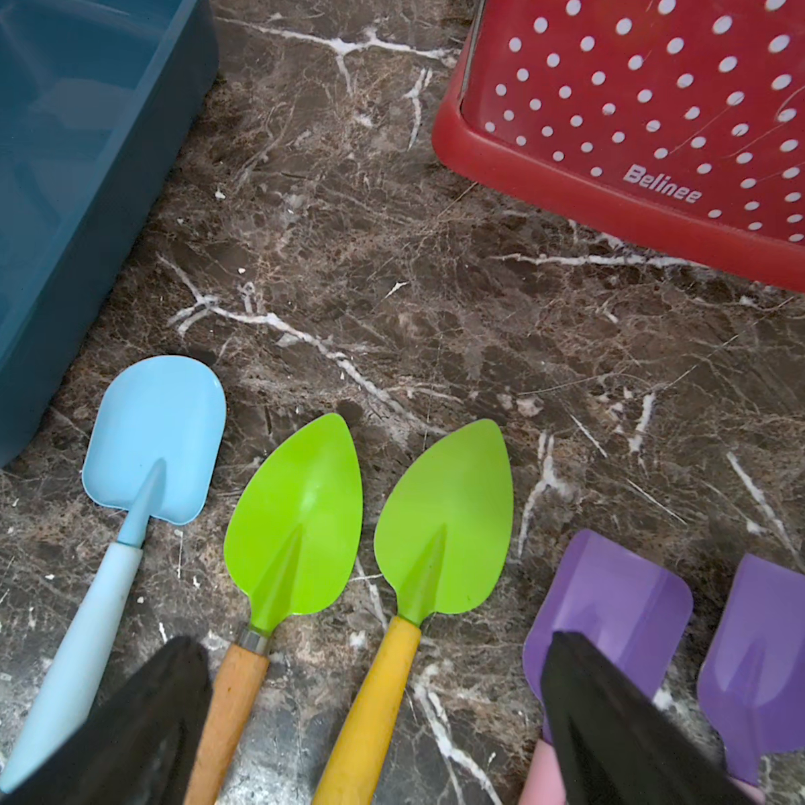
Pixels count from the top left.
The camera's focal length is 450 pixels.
(1) How far forward, along the gripper's axis, is the light blue shovel located at 153,440 from the tips of the jaws? Use millimetres.
Solution: 162 millimetres
(2) Determine whether the orange handle located at 294,515 is within 300 millimetres of the end-effector fingertips.
Solution: yes
(3) As viewed from the wrist camera, by how much is the yellow handle located at 373,718 above or below the gripper's line? Use millimetres.
Solution: 134 millimetres down
(4) does the gripper need to shift left to line up with the light blue shovel located at 153,440
Solution: yes
(5) Give me the side offset to the yellow handle located at 373,718, measured from the fingertips. Use millimetres.
Solution: 2 millimetres to the left
